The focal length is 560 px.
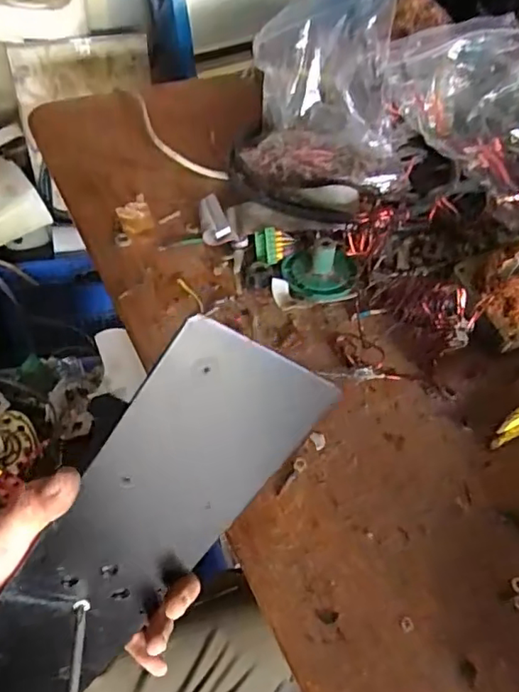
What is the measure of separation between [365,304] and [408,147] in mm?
242

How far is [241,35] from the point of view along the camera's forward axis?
1.035 metres

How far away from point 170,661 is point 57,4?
1089mm

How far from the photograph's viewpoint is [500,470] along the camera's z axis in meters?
0.408

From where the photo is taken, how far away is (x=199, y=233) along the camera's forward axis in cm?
54.5

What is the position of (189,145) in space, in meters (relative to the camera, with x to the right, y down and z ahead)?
(-0.087, -0.238, 0.708)

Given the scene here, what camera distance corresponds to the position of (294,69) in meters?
0.626

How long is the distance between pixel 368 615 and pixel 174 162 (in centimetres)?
51.2

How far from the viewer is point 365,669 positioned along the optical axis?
0.312 m

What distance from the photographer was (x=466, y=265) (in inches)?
19.29

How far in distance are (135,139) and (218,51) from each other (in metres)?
0.474

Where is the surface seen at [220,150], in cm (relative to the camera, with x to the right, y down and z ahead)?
(-4.8, -22.5, 68.9)

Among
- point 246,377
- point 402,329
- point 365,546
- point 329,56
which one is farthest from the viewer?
point 329,56

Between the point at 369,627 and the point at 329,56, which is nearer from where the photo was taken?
the point at 369,627

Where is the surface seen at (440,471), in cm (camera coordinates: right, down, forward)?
(13.0, 9.2, 40.9)

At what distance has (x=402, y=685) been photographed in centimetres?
30.6

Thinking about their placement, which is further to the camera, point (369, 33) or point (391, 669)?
point (369, 33)

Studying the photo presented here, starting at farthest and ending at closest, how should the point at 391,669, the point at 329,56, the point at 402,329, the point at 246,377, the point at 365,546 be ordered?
the point at 329,56
the point at 402,329
the point at 365,546
the point at 391,669
the point at 246,377

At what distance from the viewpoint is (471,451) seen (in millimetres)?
417

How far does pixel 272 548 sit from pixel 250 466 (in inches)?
4.47

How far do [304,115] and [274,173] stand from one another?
90mm

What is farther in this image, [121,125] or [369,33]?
[121,125]

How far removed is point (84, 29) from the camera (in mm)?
1122
